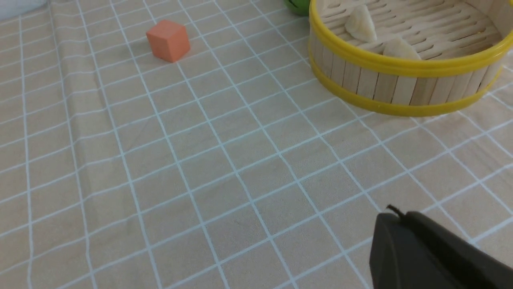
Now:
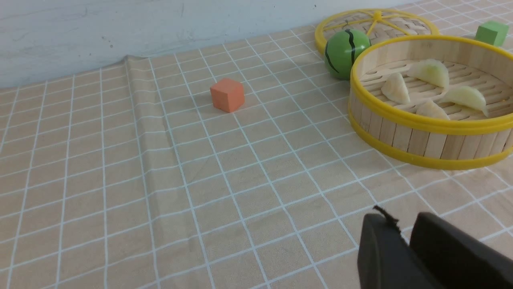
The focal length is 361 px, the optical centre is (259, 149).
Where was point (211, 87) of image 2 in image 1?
[148, 32]
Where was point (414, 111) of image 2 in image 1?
[381, 51]
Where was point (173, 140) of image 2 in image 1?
[107, 100]
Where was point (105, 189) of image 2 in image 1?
[27, 165]
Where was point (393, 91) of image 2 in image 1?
[358, 28]
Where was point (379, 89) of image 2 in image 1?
[342, 25]
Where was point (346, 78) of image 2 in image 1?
[306, 14]
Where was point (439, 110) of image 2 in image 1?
[408, 49]
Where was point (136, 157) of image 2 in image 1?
[64, 124]
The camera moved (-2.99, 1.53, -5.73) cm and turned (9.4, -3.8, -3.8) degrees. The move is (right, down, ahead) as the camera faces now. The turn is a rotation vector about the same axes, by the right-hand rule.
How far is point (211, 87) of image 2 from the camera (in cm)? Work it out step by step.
Same point in image 1: (148, 32)
Lens distortion: small
Corrected for the turn = (148, 32) rotated by (-9.4, 3.8, 3.8) degrees = (183, 90)
Disparity in x = 183 - 211 = -28 px
Pixels from centre = 183 - 259 = -76 px
Depth = (focal length * move right - pixels from centre * move ahead) / disparity = (361 * (-2.99) - (-76) * (-5.73)) / (-28) = (-1079.39 - 435.48) / (-28) = -1514.87 / (-28) = 54.1 cm
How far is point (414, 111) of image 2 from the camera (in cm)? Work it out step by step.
Same point in image 1: (381, 51)
Lens distortion: small
Corrected for the turn = (381, 51) rotated by (-9.4, 3.8, 3.8) degrees = (409, 120)
Disparity in y = 120 - 111 = 9 px, too small to triangulate
Depth by eye: about 45.9 cm
